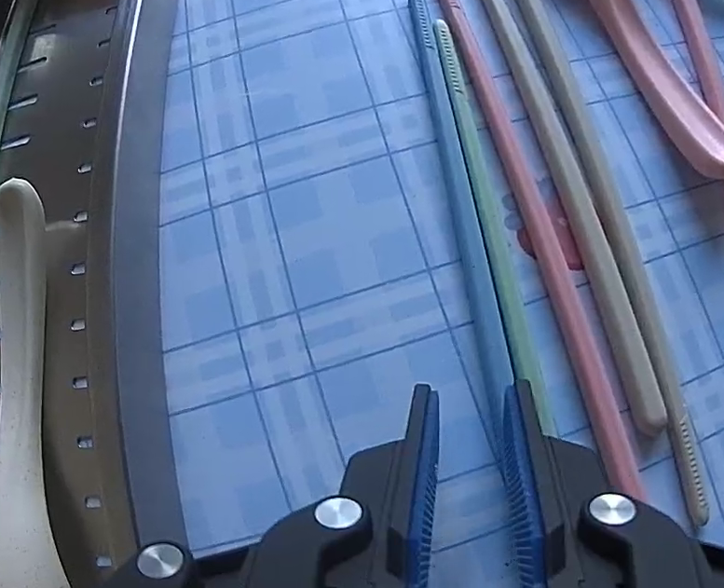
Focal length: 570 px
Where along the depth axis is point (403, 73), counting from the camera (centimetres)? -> 15.9
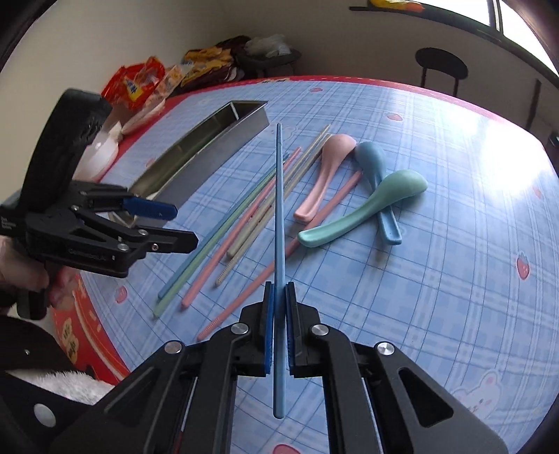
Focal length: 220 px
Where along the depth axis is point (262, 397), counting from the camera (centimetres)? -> 12.6
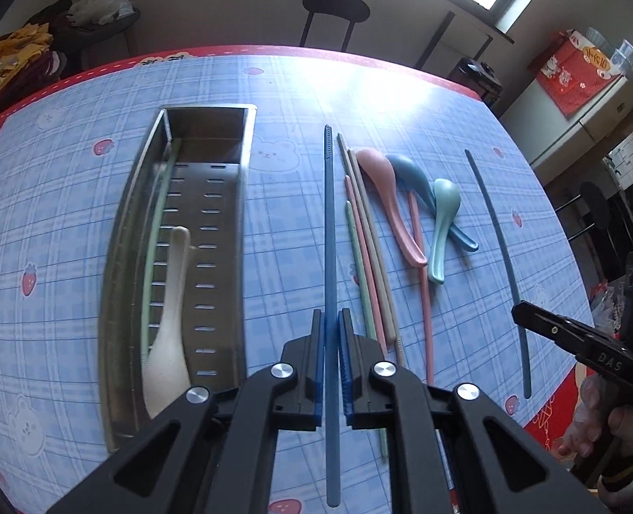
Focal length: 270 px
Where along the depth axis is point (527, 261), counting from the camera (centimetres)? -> 30.0
